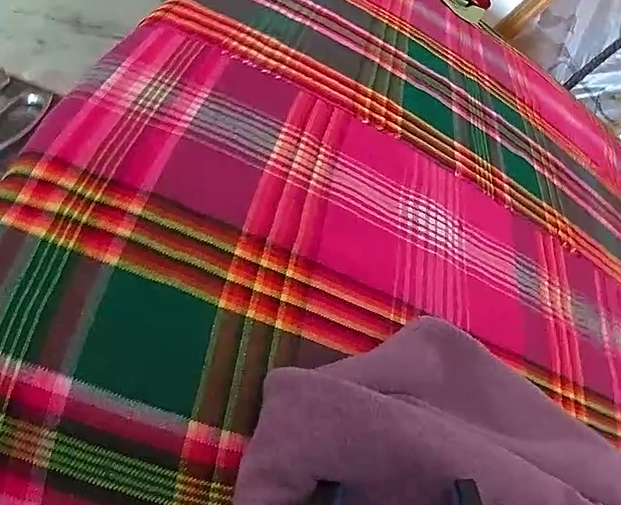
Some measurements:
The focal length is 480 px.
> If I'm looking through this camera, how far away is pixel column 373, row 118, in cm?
around 24.2 cm
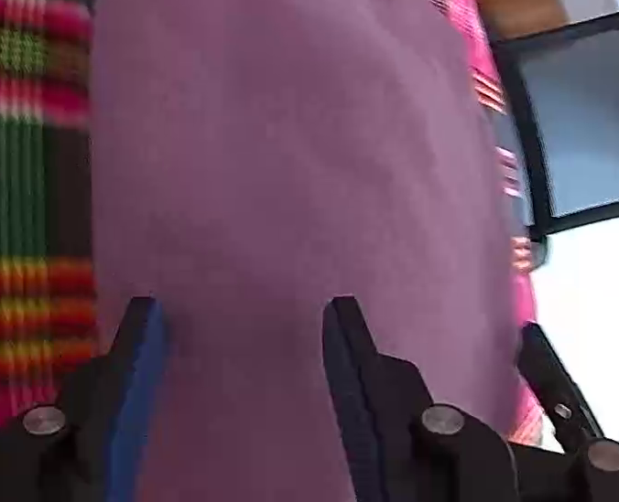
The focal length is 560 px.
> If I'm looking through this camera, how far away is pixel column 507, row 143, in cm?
around 47.6 cm
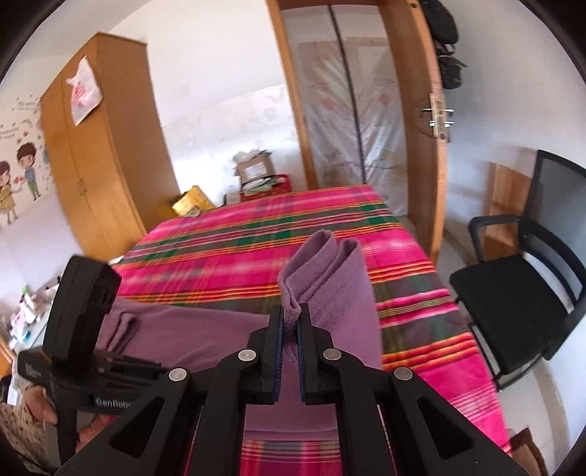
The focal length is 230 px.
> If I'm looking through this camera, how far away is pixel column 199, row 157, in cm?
around 142.0 cm
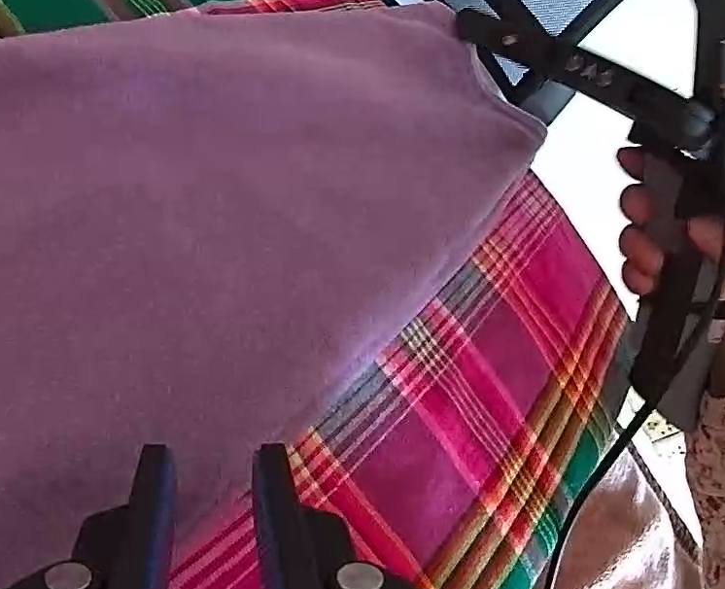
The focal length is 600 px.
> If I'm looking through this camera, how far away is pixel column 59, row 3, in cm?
around 18.7 cm
